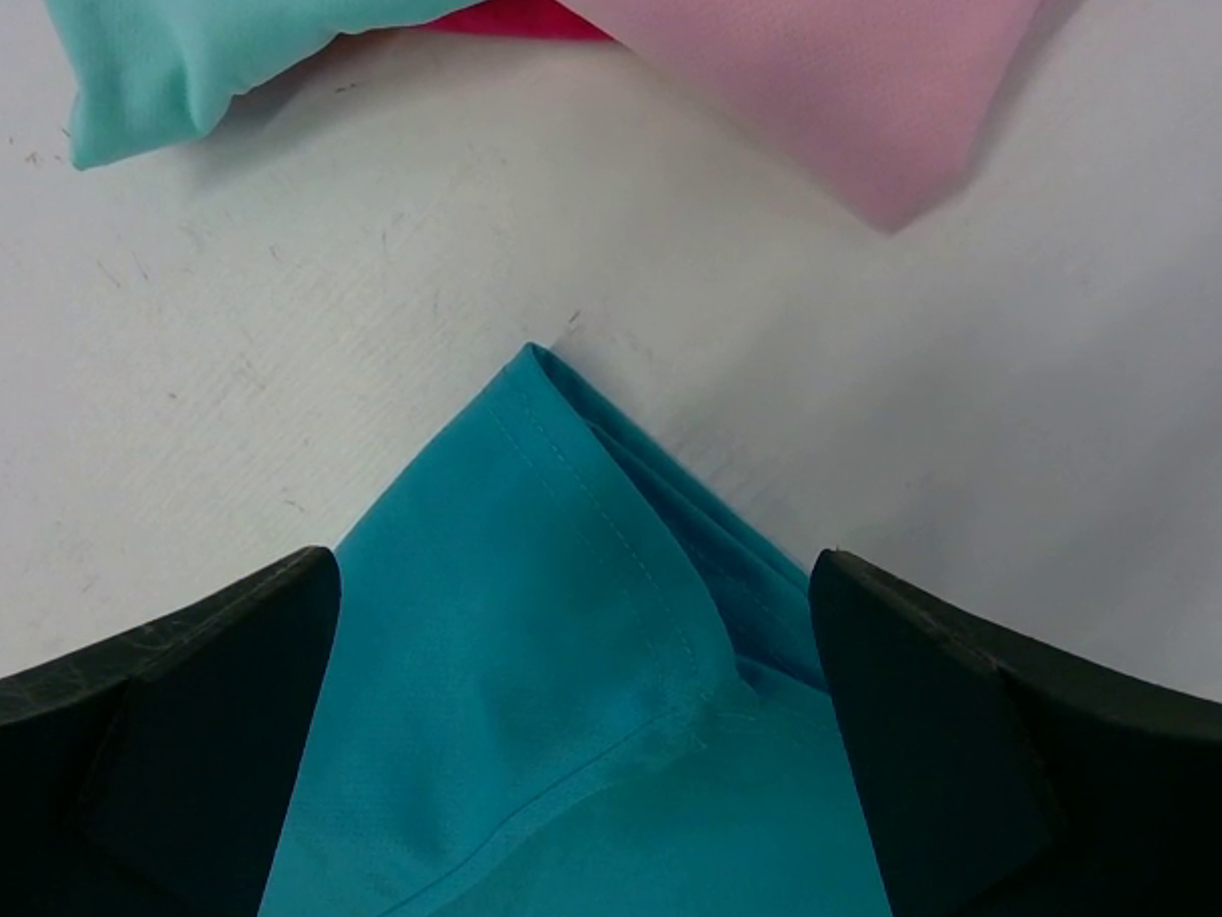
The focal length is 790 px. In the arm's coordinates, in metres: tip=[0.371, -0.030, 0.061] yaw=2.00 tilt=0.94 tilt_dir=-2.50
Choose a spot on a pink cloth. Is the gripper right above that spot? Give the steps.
Pink cloth: pixel (871, 75)
Spot straight below the gripper: (621, 538)
Offset right in the image ≈ 0.059 m
Offset up in the image ≈ 0.098 m
Image right, in the arm's axes = (cos(yaw), sin(yaw)) = (cos(2.00), sin(2.00)) = (-0.416, 0.909)
Image up, in the arm's axes = (-sin(yaw), cos(yaw)) = (-0.909, -0.416)
Move = offset right · image right + offset up · image up = 0.059 · (-0.416, 0.909) + 0.098 · (-0.909, -0.416) = (-0.114, 0.013) m
New position = tip + move = (0.371, -0.030) + (-0.114, 0.013) = (0.257, -0.017) m
Distance to move = √((-0.114)² + 0.013²) = 0.115 m
Lined up (within 0.02 m)? 0.115 ≥ 0.02, so no
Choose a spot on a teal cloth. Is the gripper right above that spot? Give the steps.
Teal cloth: pixel (575, 739)
Spot straight below the gripper: (621, 538)
Offset right in the image ≈ -0.011 m
Offset up in the image ≈ -0.051 m
Image right, in the arm's axes = (cos(yaw), sin(yaw)) = (cos(2.00), sin(2.00)) = (-0.416, 0.909)
Image up, in the arm's axes = (-sin(yaw), cos(yaw)) = (-0.909, -0.416)
Move = offset right · image right + offset up · image up = -0.011 · (-0.416, 0.909) + (-0.051) · (-0.909, -0.416) = (0.051, 0.011) m
New position = tip + move = (0.371, -0.030) + (0.051, 0.011) = (0.422, -0.019) m
Distance to move = √(0.051² + 0.011²) = 0.052 m
Lined up (within 0.02 m)? 0.052 ≥ 0.02, so no
